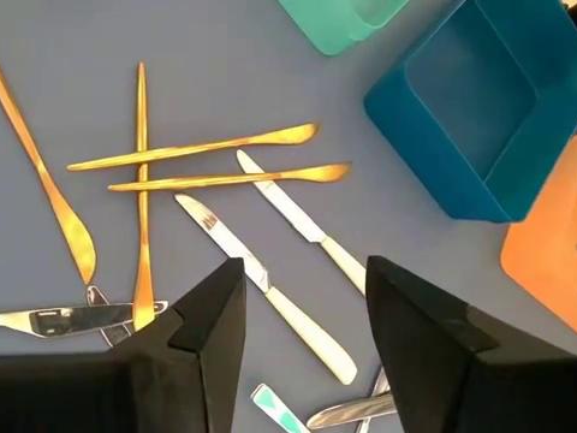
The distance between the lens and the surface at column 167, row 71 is 310 millimeters.
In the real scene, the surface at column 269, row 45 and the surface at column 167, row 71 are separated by 100 millimeters, point to point.
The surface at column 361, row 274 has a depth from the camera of 359 millimeters.
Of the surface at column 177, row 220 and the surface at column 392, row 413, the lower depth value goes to the surface at column 177, row 220.
